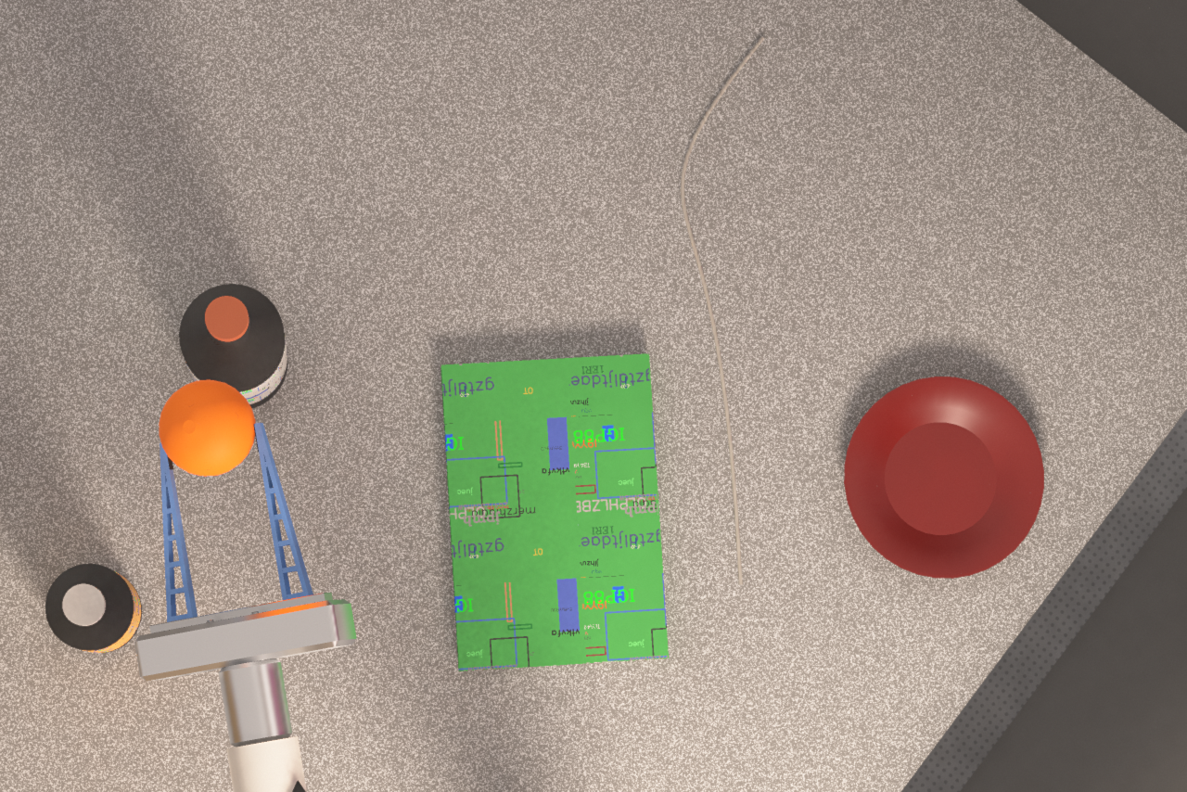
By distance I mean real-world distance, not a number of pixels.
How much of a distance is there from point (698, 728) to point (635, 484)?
197 millimetres

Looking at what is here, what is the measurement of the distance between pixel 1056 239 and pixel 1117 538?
2.317ft

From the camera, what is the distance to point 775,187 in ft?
8.71

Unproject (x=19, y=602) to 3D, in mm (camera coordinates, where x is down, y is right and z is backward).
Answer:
(159, -443, -2580)

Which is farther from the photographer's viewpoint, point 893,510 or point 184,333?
point 893,510

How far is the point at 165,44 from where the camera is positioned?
2628 millimetres

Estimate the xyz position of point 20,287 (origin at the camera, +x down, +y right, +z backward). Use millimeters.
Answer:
(-84, -445, -2602)

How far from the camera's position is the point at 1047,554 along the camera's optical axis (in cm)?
264.4

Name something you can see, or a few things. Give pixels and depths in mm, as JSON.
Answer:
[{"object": "bottle", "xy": [93, 608], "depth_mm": 2409}]

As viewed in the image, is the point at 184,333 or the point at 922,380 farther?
the point at 922,380

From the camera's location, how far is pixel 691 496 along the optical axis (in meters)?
2.63

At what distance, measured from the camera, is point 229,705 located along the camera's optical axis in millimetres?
2299

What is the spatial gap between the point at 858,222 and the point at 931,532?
0.25 m

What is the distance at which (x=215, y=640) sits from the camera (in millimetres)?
2302

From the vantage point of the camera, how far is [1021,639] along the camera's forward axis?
328.9 centimetres

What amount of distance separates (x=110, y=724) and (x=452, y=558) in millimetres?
292

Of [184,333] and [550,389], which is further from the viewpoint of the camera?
[550,389]

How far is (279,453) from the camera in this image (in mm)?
2605
